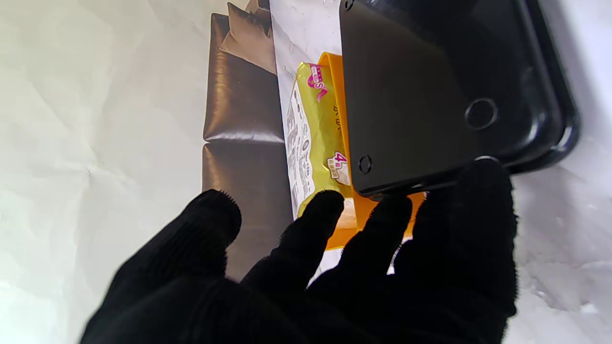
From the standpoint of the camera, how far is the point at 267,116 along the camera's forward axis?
0.646m

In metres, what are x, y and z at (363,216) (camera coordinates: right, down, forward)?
(0.040, 0.027, 0.176)

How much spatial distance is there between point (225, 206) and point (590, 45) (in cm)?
16.6

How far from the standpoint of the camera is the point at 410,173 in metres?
0.122

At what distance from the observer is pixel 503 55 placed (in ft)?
0.296

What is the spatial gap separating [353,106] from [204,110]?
1.675 feet

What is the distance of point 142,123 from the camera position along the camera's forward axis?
1.729 ft

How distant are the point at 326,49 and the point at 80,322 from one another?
1.809 feet

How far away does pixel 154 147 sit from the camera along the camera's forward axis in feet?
1.701

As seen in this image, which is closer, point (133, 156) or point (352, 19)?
point (352, 19)

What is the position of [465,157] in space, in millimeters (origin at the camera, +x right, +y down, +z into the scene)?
(62, -7, 99)

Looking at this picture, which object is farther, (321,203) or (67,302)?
(67,302)

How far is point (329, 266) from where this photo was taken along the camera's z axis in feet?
1.205

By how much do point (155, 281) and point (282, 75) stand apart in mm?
638

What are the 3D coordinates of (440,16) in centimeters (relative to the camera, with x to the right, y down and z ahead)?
(6.0, -6.9, 11.2)

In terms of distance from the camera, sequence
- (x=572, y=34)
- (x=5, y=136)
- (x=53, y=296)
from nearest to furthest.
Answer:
(x=572, y=34)
(x=53, y=296)
(x=5, y=136)

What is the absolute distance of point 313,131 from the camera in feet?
0.696

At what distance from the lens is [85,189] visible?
1.481ft

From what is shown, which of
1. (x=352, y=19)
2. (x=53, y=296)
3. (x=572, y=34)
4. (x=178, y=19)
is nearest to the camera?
(x=572, y=34)

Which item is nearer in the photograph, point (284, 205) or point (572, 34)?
point (572, 34)

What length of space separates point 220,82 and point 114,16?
273 millimetres

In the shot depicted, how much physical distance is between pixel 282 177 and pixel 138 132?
1.000 ft

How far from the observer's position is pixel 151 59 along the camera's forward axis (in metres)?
0.586
